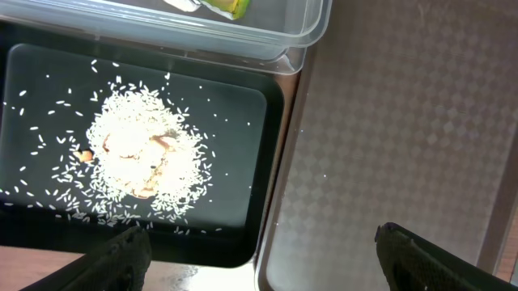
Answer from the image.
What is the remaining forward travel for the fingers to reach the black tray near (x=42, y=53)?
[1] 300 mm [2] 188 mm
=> 2
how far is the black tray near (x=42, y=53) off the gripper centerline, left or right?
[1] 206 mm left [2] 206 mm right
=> 1
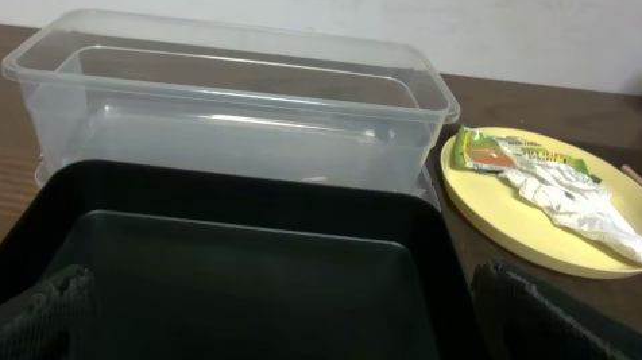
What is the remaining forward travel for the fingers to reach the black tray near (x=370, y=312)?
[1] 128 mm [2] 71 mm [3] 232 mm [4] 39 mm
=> 1
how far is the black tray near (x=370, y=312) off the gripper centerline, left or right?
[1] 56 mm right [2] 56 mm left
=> 1
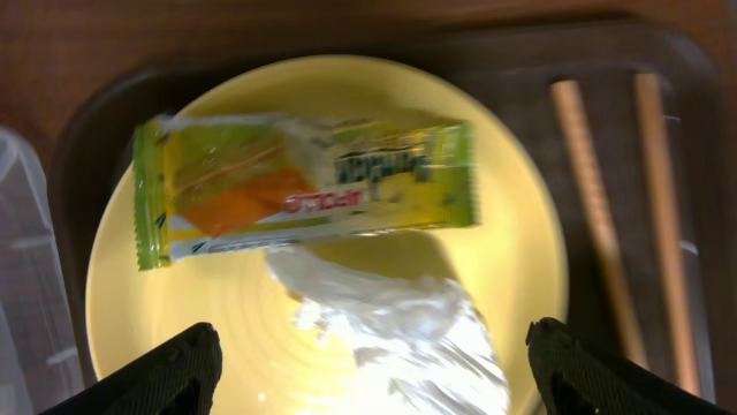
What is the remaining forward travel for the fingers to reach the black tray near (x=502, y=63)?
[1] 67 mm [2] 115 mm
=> 2
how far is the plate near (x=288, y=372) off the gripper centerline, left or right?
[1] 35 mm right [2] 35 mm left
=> 2
